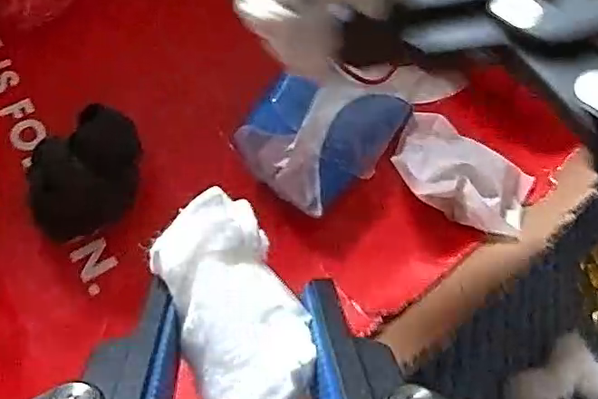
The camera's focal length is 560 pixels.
- Which way should the wrist shift in the image, right or left, to go from hovering above the blue pouch @ <320, 142> to hovering above the black pompom @ <84, 169>?
[1] left
[2] right
- [1]
- Sweeping across the image from its left edge, which of the black pompom @ <84, 169> or the white cloth wad @ <239, 324> would the gripper draw level with first?
[1] the white cloth wad
[2] the black pompom
- [2]
- Moving your eyes downward from the top of the picture, which do you hit first: the blue pouch @ <320, 142> or the white cloth wad @ <239, 324>?
[1] the white cloth wad
[2] the blue pouch
- [2]
